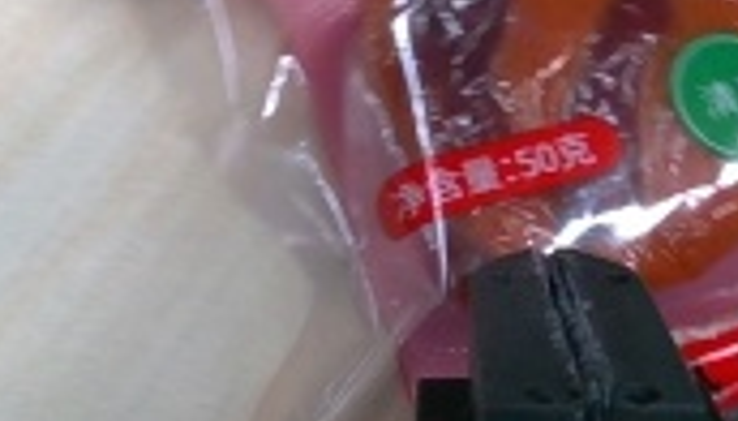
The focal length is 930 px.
camera range to the spot at (302,255): 128 millimetres.
nearer of the spot at (259,328) and the spot at (641,401): The spot at (641,401).
the spot at (641,401) ↔ the spot at (79,6) distance: 103 millimetres.
camera range to the spot at (79,6): 141 millimetres.
the spot at (624,57) distance from viewpoint: 98 millimetres.
